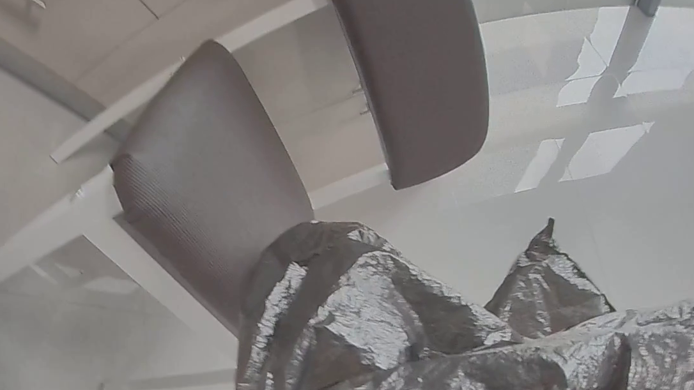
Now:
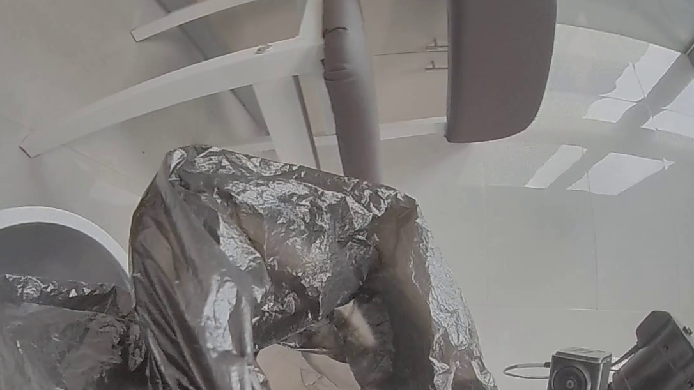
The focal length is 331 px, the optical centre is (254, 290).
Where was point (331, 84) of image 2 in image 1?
[137, 225]
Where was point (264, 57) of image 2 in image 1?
[79, 203]
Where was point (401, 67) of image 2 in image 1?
[335, 118]
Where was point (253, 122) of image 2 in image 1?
hidden
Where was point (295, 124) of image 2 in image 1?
[142, 263]
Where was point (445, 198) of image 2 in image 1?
[422, 238]
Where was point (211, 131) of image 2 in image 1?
hidden
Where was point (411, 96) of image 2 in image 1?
[357, 143]
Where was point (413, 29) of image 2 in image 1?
[332, 76]
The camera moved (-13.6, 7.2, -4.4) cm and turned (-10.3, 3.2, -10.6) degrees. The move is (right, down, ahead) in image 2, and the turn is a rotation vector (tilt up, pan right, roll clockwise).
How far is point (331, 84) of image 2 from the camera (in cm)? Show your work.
Same point in image 1: (137, 225)
Lens distortion: too large to triangulate
Depth ≈ 23.4 cm
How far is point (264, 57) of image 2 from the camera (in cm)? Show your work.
Same point in image 1: (79, 203)
Lens distortion: too large to triangulate
Depth ≈ 24.5 cm
